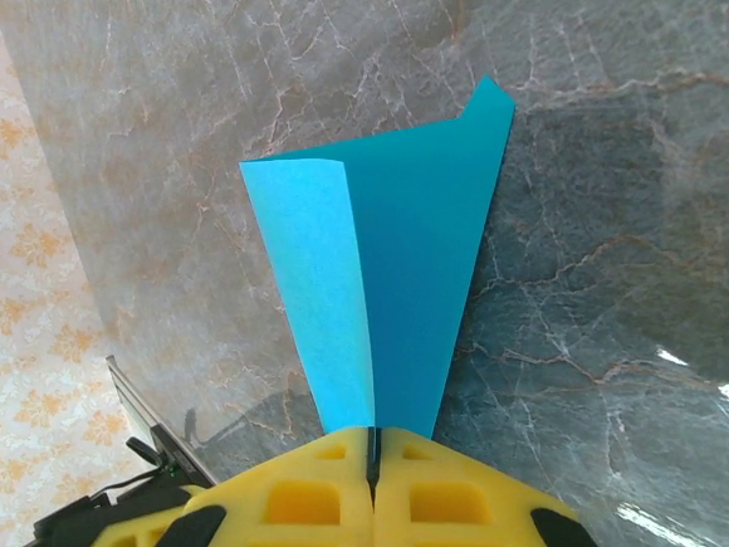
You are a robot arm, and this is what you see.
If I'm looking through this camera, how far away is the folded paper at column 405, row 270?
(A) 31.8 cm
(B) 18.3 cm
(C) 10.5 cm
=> C
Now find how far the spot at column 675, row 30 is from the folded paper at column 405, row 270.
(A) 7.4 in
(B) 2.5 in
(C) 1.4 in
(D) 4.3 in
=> B
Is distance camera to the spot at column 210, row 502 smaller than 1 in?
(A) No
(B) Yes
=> A
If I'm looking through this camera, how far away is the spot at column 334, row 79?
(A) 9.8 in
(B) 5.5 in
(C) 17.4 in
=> B
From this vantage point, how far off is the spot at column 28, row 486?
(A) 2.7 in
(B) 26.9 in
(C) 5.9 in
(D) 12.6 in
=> B
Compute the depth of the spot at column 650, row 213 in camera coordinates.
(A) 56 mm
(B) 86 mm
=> B
